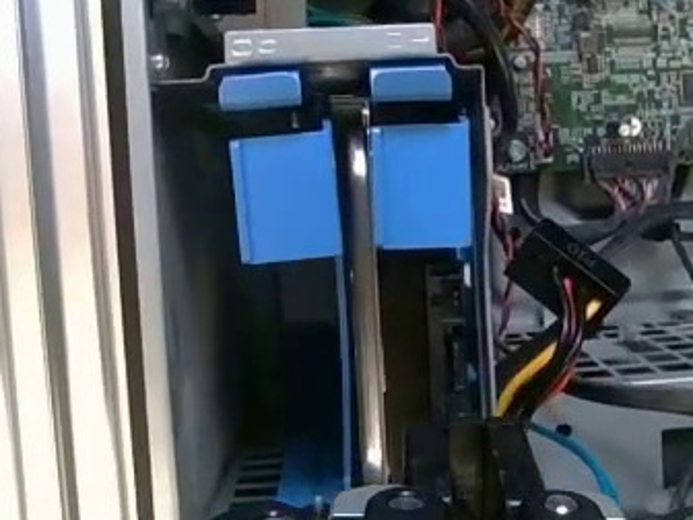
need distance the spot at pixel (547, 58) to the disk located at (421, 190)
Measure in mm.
About 157 millimeters.
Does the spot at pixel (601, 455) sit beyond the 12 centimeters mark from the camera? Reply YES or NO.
YES.
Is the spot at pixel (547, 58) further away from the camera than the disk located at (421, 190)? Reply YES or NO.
YES.
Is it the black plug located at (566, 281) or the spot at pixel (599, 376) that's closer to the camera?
The black plug located at (566, 281).
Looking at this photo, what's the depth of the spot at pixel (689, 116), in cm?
About 31 centimeters.
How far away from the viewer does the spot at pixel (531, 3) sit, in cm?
About 25 centimeters.
